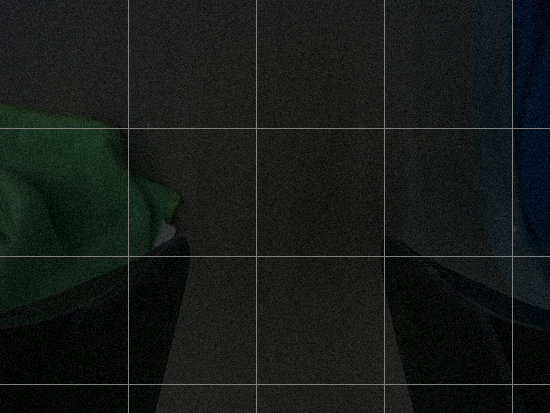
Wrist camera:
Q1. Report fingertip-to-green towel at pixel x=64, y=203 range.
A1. About 231 mm.

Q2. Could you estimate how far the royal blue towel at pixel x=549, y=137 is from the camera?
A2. About 193 mm.

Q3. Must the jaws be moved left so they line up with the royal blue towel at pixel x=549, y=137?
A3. No.

